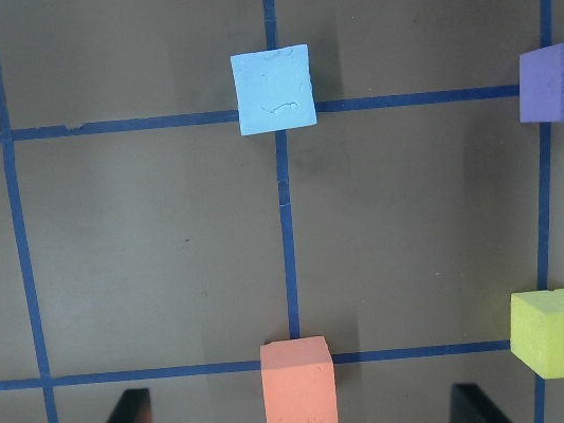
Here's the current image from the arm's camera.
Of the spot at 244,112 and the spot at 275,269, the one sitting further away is the spot at 275,269.
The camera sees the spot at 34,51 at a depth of 42.1 cm.
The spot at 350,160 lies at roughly 44.7 cm from the camera.
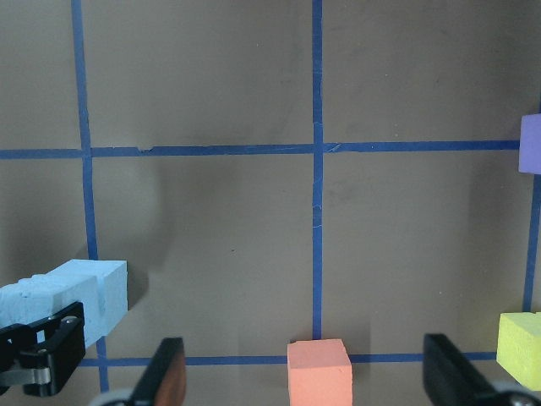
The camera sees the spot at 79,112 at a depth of 40.9 cm.
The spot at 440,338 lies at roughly 13.7 cm from the camera.
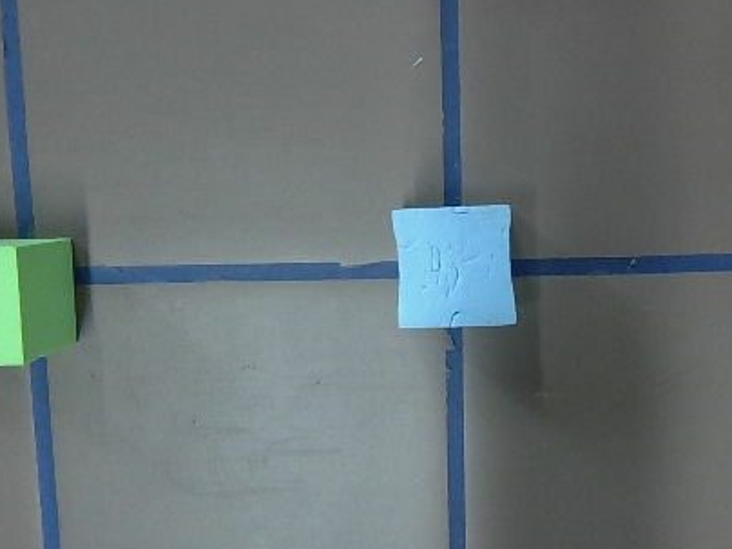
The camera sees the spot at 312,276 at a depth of 48.1 cm.
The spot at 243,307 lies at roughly 48.7 cm from the camera.
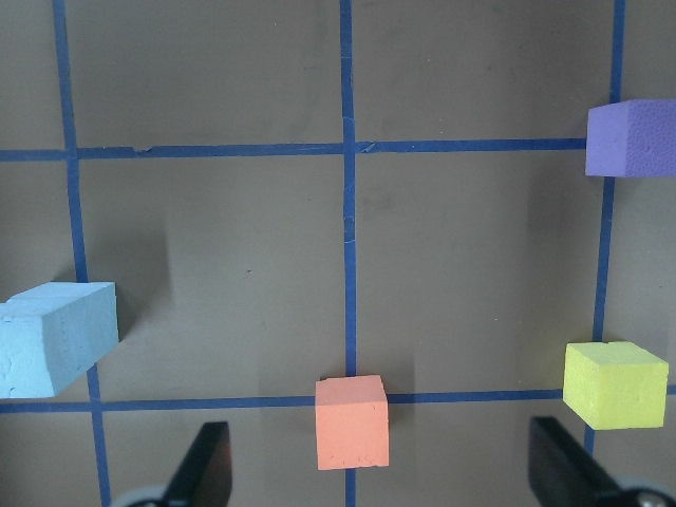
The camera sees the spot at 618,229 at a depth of 45.2 cm.
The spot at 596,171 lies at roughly 42.4 cm from the camera.
